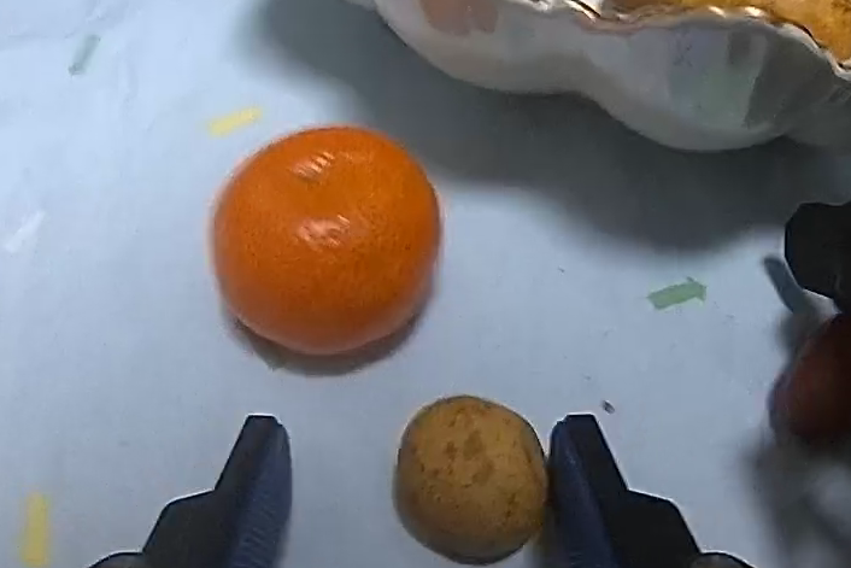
Determine whether the small brown fruit is narrower than 0.06 meters. Return JSON. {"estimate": true}
At what distance from the camera does the small brown fruit appear in m? Return JSON. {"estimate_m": 0.11}
